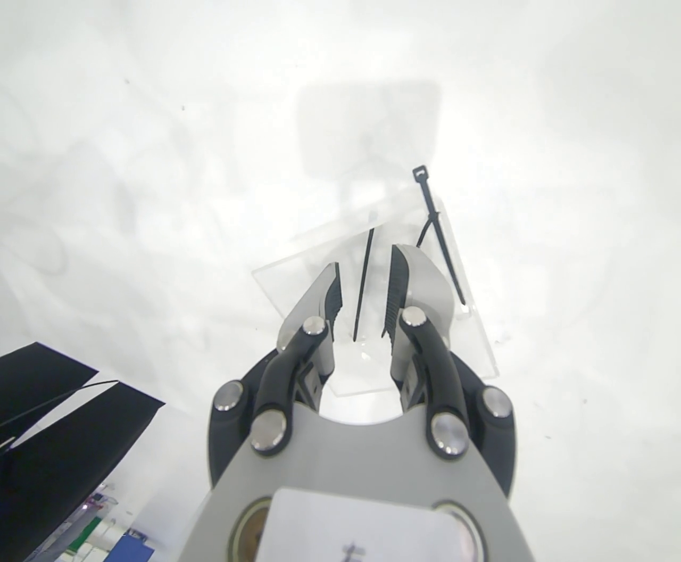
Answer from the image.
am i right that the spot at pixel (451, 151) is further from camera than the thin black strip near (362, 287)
nope
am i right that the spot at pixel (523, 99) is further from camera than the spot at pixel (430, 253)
nope
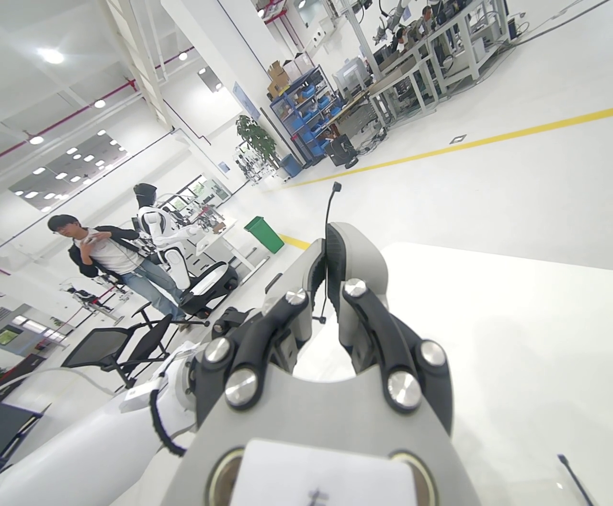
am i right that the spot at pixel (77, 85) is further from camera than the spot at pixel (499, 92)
yep
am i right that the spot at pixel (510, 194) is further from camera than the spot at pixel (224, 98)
nope
